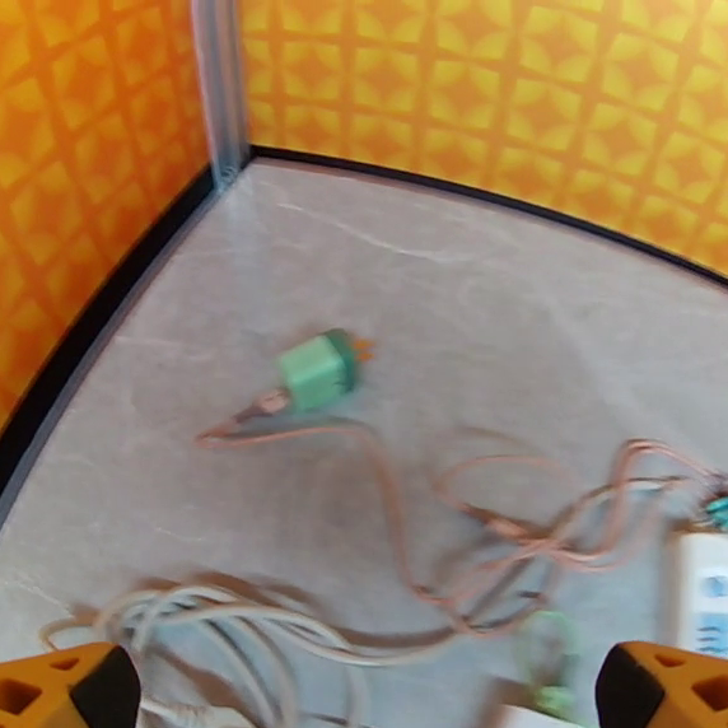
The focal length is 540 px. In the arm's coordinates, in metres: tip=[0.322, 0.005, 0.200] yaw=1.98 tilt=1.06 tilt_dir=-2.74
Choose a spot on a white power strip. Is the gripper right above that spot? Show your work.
White power strip: at (709, 560)
Where the gripper would land: (351, 701)
Offset right in the picture ≈ 0.219 m
Offset up in the picture ≈ 0.057 m
Picture right, in the arm's axes = (cos(yaw), sin(yaw)) = (cos(1.98), sin(1.98)) = (-0.398, 0.917)
Picture up, in the arm's axes = (-sin(yaw), cos(yaw)) = (-0.917, -0.398)
Move = offset right × picture right + offset up × picture up = 0.219 × (-0.398, 0.917) + 0.057 × (-0.917, -0.398) = (-0.139, 0.178) m
New position = tip + move = (0.322, 0.005) + (-0.139, 0.178) = (0.183, 0.183) m
Distance to move = √((-0.139)² + 0.178²) = 0.226 m
Lined up (within 0.02 m)? 0.226 ≥ 0.02, so no
